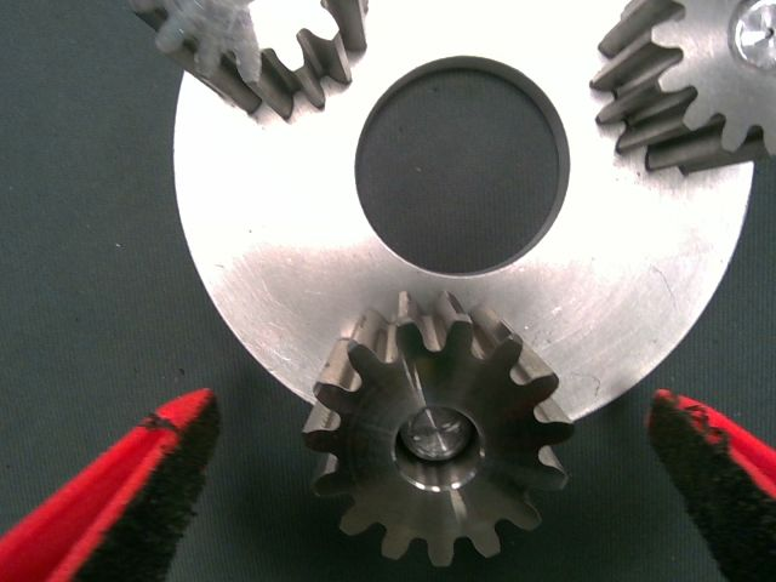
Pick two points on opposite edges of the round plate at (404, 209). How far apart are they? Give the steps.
Physical span ≈ 13.4 cm
Edge pixels: (180, 209), (745, 209)
Apparent span = 745 - 180 = 565 px
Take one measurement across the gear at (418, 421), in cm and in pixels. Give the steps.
Physical span ≈ 5.3 cm
Edge pixels: (337, 344), (530, 529)
Apparent span = √((530 - 337)² + (529 - 344)²) = 267 px
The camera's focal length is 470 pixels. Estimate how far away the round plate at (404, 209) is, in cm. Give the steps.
Depth = focal length × physical span / apparent span = 470 × 13.4 / 565 = 11.1 cm
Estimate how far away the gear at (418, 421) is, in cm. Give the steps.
Depth = focal length × physical span / apparent span = 470 × 5.3 / 267 = 9.3 cm
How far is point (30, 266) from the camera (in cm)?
12.1
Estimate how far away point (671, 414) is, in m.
0.09
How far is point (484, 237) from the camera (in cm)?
11.6
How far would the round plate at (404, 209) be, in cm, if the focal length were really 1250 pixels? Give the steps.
Depth = focal length × physical span / apparent span = 1250 × 13.4 / 565 = 29.6 cm
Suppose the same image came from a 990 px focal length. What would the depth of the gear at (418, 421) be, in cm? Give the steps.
Depth = focal length × physical span / apparent span = 990 × 5.3 / 267 = 19.7 cm
